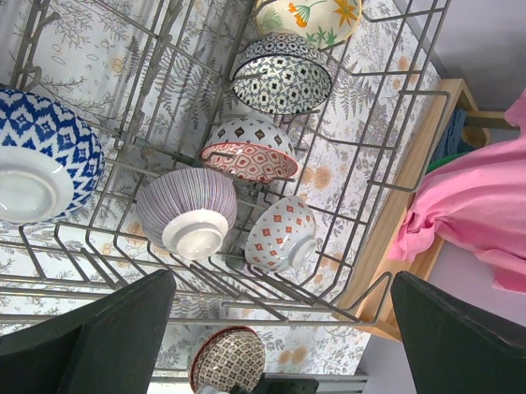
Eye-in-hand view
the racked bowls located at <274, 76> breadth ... 10.9 cm
